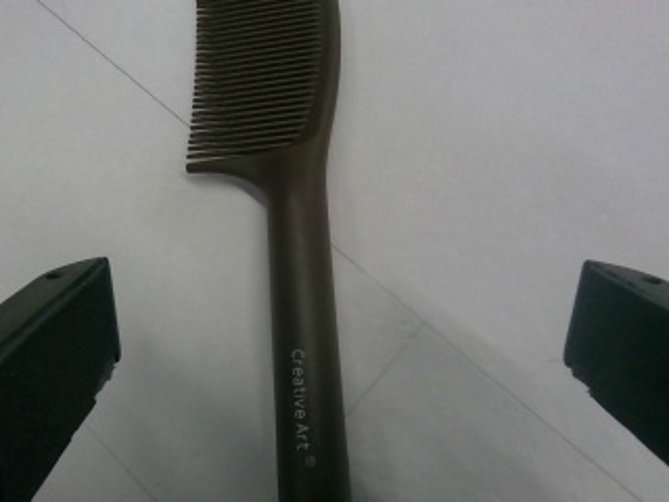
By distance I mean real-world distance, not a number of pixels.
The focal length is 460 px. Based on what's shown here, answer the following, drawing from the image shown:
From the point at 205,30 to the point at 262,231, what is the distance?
0.255 feet

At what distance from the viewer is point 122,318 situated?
141mm

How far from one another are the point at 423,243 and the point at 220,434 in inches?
3.37

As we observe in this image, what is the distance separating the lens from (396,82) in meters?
0.159

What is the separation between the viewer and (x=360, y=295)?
0.471 feet

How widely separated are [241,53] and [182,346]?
101 millimetres

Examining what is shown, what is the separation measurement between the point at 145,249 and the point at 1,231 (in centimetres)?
5.2

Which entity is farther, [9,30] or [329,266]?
[9,30]

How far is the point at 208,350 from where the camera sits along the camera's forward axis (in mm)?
139

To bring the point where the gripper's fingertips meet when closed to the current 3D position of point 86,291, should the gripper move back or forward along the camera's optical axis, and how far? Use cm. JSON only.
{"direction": "back", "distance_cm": 3.6}

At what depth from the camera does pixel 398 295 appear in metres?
0.144

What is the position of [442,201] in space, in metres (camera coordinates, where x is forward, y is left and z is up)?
(0.150, -0.034, 0.016)

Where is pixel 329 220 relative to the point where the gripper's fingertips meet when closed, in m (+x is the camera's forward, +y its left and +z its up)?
(0.035, 0.002, 0.016)

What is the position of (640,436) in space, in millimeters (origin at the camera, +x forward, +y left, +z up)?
(80, -51, -31)

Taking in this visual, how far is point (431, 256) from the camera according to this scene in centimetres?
14.6

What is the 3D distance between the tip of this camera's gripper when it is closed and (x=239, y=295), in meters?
0.043

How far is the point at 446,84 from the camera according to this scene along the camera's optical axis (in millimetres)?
159

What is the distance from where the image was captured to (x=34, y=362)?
0.204 ft

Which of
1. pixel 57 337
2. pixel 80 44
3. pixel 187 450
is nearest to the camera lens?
pixel 57 337

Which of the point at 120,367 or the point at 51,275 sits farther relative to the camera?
the point at 120,367

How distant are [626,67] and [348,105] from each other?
94 mm

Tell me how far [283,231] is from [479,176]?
2.65 inches

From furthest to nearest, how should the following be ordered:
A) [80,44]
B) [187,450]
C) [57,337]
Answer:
[80,44] > [187,450] > [57,337]

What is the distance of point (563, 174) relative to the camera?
0.152 m

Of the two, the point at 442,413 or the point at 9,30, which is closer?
the point at 442,413

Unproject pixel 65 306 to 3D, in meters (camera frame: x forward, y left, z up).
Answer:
(0.070, 0.044, -0.009)

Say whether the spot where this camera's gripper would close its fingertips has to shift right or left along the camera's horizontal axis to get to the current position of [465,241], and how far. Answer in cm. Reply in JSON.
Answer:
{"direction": "right", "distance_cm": 4.1}
